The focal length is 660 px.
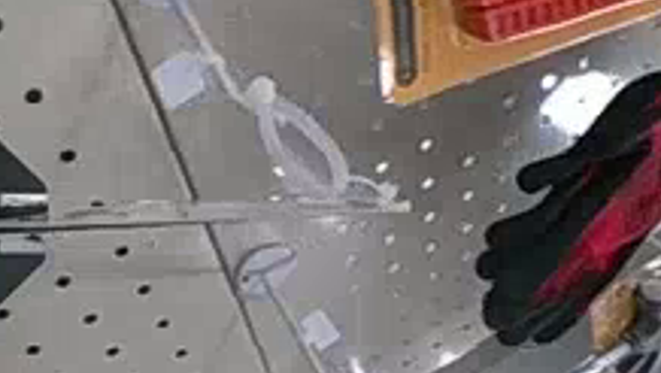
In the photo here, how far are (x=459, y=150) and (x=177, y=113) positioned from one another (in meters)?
0.177

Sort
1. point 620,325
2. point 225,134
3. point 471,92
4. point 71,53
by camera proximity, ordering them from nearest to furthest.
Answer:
point 71,53 < point 225,134 < point 471,92 < point 620,325

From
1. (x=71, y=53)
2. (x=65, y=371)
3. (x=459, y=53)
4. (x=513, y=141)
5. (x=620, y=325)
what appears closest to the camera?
(x=459, y=53)

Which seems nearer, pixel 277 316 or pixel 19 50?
pixel 19 50

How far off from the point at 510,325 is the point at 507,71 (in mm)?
142

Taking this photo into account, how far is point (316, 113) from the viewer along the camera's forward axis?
1.032ft

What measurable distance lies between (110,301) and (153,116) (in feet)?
0.323

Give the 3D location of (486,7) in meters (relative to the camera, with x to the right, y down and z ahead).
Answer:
(0.047, -0.054, 0.204)

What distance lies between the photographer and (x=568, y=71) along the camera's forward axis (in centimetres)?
40.0

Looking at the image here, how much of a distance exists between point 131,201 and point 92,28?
0.079 meters

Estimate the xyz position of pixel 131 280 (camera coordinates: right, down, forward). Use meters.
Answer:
(-0.094, 0.045, 0.309)

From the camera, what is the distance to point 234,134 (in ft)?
0.973

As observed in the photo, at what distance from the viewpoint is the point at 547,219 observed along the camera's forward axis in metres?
0.311

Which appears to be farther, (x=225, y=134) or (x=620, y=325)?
(x=620, y=325)

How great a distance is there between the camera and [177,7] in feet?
0.814

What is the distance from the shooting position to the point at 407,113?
1.136 ft

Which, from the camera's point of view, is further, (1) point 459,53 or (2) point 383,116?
(2) point 383,116

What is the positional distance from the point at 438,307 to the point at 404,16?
1.015ft

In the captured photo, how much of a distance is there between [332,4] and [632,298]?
0.328m

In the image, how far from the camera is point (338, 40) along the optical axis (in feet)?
0.977

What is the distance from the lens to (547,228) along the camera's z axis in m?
0.309

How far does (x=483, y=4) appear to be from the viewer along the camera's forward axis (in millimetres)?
203

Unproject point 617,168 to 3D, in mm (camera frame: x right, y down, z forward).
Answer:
(136, -8, 317)
